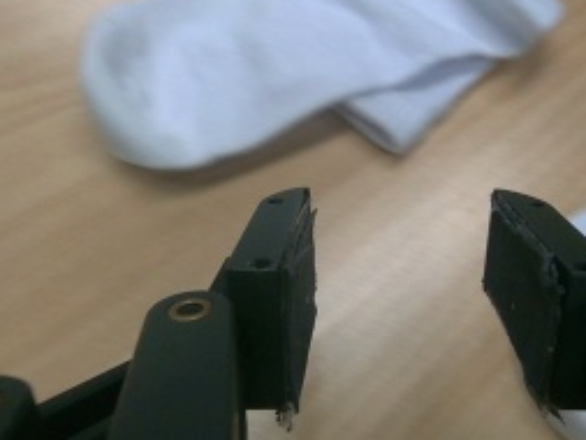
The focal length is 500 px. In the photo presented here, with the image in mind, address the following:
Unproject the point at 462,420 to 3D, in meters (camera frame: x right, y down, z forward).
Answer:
(0.045, 0.054, 0.128)

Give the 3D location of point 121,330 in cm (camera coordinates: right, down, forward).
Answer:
(-4.7, 3.1, 14.6)

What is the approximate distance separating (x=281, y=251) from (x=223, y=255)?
74 millimetres

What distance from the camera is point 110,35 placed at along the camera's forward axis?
0.185m

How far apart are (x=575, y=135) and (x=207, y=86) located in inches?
5.22

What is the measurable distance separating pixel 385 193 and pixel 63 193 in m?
0.101

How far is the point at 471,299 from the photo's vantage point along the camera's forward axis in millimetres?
144

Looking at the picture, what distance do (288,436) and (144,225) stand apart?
0.251 ft

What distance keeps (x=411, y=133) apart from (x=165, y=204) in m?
0.084

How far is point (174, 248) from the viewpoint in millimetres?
157

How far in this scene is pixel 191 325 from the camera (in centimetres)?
7.4

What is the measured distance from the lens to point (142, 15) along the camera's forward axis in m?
0.193

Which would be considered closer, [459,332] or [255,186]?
[459,332]

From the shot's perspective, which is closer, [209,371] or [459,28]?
[209,371]

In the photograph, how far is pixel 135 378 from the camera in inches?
2.54

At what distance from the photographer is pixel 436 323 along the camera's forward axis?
0.464 ft

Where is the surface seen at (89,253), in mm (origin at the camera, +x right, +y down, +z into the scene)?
(-59, 10, 158)

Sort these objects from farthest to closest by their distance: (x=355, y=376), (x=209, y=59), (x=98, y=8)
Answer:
(x=98, y=8), (x=209, y=59), (x=355, y=376)

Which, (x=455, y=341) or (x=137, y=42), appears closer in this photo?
(x=455, y=341)

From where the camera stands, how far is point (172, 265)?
0.507ft

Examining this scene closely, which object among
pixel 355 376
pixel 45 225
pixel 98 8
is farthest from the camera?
pixel 98 8

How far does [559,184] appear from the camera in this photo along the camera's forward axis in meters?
0.163

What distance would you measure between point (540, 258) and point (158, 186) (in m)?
0.122
